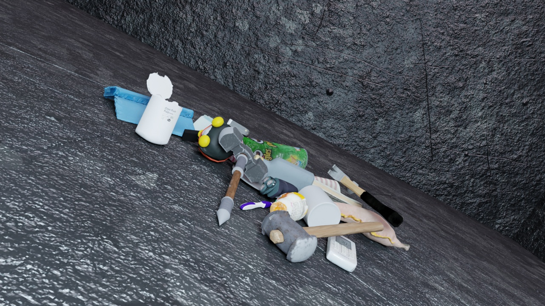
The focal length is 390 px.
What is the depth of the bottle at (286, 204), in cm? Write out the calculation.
Opposite edges: (269, 207), (308, 207)
Physical size across the view ~ 8.1 cm
Apparent size = 308 - 269 = 39 px
Depth = focal length * physical size / apparent size = 390 * 8.1 / 39 = 81.0 cm
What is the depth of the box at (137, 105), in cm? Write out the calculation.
Opposite edges: (104, 97), (193, 125)
Physical size across the view ~ 25.1 cm
Apparent size = sqrt((193 - 104)**2 + (125 - 97)**2) = 93 px
Depth = focal length * physical size / apparent size = 390 * 25.1 / 93 = 105.3 cm
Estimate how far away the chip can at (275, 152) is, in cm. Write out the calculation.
Opposite edges: (243, 142), (308, 157)
Physical size across the view ~ 18.3 cm
Apparent size = sqrt((308 - 243)**2 + (157 - 142)**2) = 67 px
Depth = focal length * physical size / apparent size = 390 * 18.3 / 67 = 106.5 cm
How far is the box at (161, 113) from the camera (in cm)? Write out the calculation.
Opposite edges: (167, 76), (151, 143)
Physical size across the view ~ 16.0 cm
Apparent size = sqrt((167 - 151)**2 + (143 - 76)**2) = 69 px
Depth = focal length * physical size / apparent size = 390 * 16.0 / 69 = 90.4 cm
